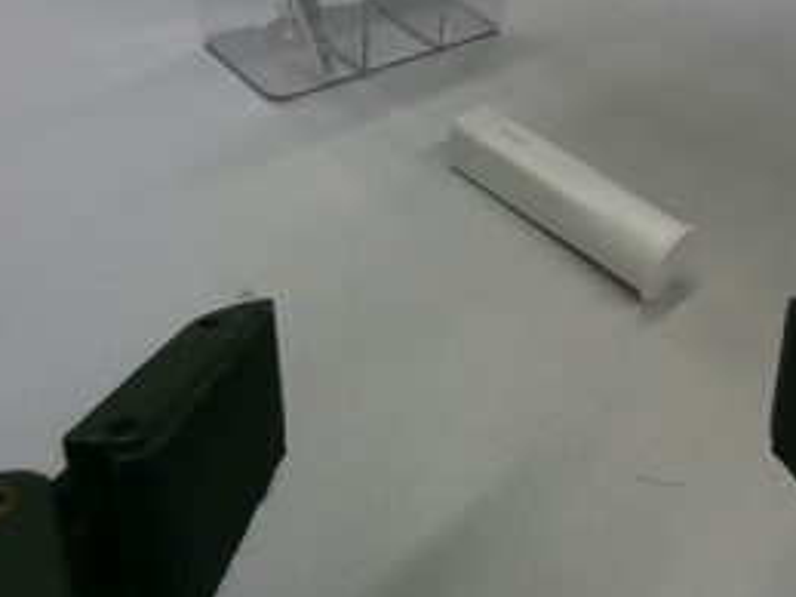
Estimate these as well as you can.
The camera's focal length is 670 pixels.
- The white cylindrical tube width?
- around 2.5 cm
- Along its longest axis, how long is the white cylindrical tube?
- around 8.9 cm
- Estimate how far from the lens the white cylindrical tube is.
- around 21.6 cm
